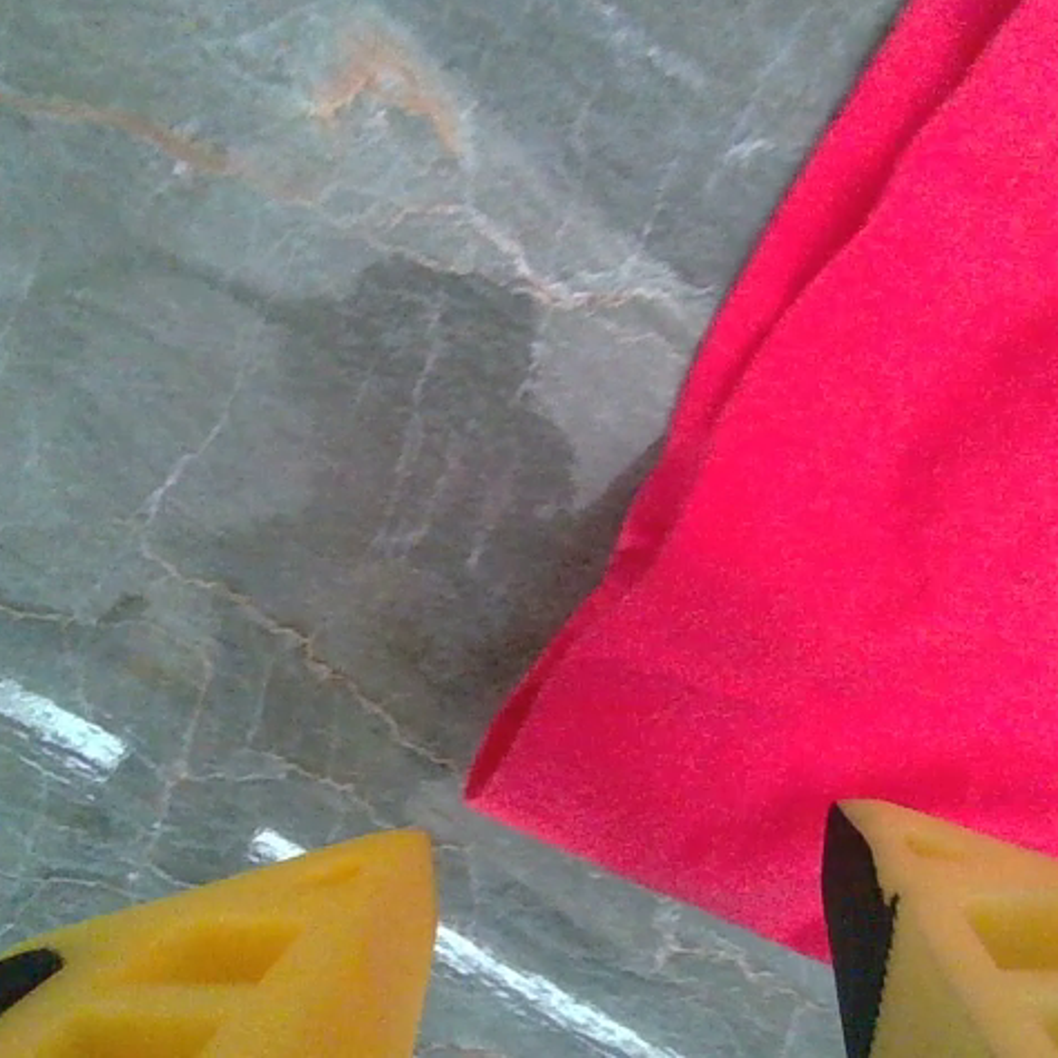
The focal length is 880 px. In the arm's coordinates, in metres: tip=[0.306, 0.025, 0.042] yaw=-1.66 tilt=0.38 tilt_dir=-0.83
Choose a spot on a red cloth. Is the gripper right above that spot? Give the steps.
Red cloth: pixel (980, 550)
Spot straight below the gripper: (574, 743)
Offset right in the picture ≈ 0.063 m
Offset up in the picture ≈ 0.024 m
Picture right, in the arm's axes = (cos(yaw), sin(yaw)) = (cos(-1.66), sin(-1.66)) = (-0.089, -0.996)
Picture up, in the arm's axes = (-sin(yaw), cos(yaw)) = (0.996, -0.089)
Move = offset right × picture right + offset up × picture up = 0.063 × (-0.089, -0.996) + 0.024 × (0.996, -0.089) = (0.018, -0.065) m
Target = tip + move = (0.306, 0.025) + (0.018, -0.065) = (0.324, -0.040) m
Length of the move = √(0.018² + (-0.065)²) = 0.067 m
Lined up (within 0.02 m)? 0.067 ≥ 0.02, so no
